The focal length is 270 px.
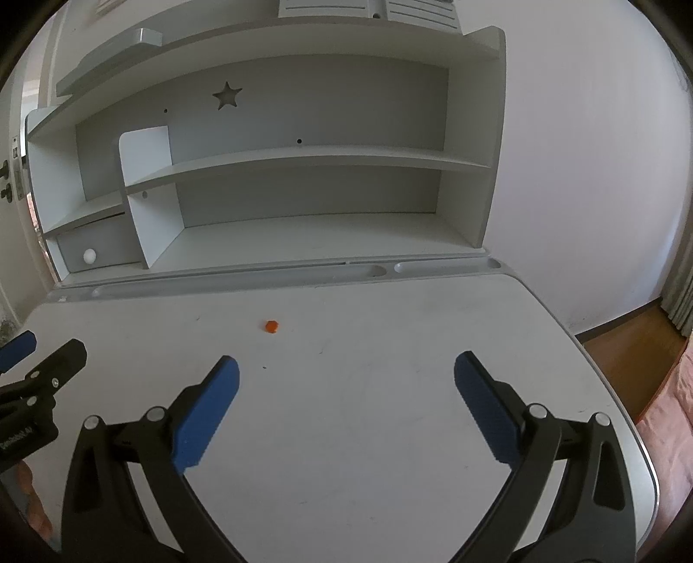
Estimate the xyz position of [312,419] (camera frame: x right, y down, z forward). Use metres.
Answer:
(-0.024, 0.086, 0.155)

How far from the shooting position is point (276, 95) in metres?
0.320

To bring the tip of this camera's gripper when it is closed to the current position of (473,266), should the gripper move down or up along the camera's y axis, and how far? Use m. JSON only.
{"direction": "up", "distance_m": 0.063}

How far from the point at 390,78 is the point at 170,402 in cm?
49.6

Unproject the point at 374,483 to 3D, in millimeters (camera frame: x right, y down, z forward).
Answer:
(14, 112, 120)

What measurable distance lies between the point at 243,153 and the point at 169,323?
0.260 meters

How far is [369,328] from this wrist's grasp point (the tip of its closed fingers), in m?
0.099

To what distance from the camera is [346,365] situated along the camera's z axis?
194mm

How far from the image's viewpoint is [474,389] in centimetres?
8.8

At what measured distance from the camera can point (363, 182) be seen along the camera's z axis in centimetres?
42.5

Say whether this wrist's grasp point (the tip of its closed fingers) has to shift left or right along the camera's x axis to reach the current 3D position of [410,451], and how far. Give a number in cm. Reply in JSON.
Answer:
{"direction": "right", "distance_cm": 3.6}

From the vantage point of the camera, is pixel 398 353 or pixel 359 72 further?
pixel 359 72

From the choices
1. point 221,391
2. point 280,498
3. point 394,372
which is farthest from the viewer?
point 394,372

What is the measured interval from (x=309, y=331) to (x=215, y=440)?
0.391 ft

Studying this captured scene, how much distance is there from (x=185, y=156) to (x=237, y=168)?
197mm

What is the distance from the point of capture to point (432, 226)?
421 mm

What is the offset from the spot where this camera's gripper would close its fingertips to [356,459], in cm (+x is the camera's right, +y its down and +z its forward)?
(0.3, 6.6, 0.4)

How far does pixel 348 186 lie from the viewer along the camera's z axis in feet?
1.399

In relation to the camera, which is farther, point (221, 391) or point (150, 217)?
point (150, 217)

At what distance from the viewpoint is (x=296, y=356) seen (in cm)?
19.9

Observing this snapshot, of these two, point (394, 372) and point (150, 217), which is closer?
point (394, 372)

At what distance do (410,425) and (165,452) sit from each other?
0.473 feet

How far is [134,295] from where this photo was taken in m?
0.253

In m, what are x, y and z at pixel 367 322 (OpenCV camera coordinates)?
(0.016, 0.032, 0.234)

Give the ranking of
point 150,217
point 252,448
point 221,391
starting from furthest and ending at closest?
point 150,217 → point 252,448 → point 221,391

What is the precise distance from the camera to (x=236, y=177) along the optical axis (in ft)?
1.264
